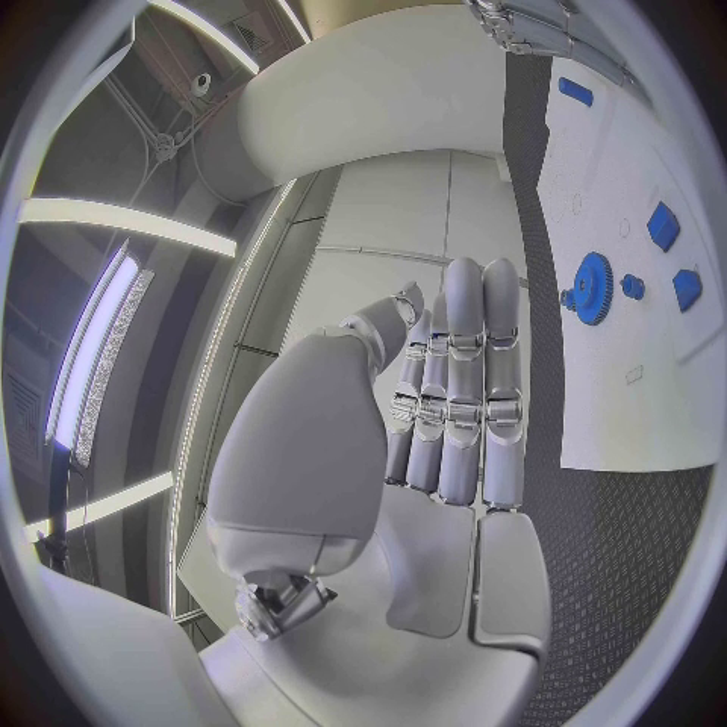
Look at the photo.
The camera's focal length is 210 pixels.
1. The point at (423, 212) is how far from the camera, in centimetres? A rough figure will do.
111 cm.
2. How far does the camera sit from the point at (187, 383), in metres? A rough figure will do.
1.15 m.
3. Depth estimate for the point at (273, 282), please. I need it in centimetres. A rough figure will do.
185 cm.
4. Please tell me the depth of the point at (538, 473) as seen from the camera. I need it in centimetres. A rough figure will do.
24 cm.
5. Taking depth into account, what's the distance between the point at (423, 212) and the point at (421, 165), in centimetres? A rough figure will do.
40 cm.
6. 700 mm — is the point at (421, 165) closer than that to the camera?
No.
